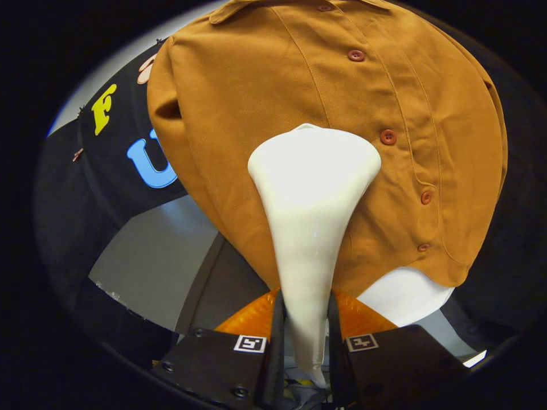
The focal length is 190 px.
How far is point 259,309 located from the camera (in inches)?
4.03

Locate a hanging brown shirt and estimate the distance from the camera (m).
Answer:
(256, 95), 0.143 m

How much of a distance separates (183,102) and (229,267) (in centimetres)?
22.2

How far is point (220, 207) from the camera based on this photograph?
0.187 m

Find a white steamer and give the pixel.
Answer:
(310, 216)

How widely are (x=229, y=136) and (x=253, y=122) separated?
0.026 meters

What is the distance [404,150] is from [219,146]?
0.176 meters

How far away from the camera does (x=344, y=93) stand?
0.126 m

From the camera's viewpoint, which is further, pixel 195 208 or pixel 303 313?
pixel 195 208

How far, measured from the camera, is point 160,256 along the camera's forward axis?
8.71 inches

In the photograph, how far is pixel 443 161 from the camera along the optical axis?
0.131 m

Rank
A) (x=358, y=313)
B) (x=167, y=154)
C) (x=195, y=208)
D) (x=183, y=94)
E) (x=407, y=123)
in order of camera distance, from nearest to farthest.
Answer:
(x=358, y=313) < (x=407, y=123) < (x=183, y=94) < (x=167, y=154) < (x=195, y=208)

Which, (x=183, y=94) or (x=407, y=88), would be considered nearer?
(x=407, y=88)

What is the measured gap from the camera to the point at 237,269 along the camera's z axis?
8.75 inches

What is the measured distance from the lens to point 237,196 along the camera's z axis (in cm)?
18.0

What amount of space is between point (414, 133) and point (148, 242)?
42.5 cm

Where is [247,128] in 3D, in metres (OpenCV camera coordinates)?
(-0.026, -0.079, 0.155)

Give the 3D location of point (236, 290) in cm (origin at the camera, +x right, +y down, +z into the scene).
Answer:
(-4.9, 11.6, 20.1)

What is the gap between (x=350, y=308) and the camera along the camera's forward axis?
0.089 meters
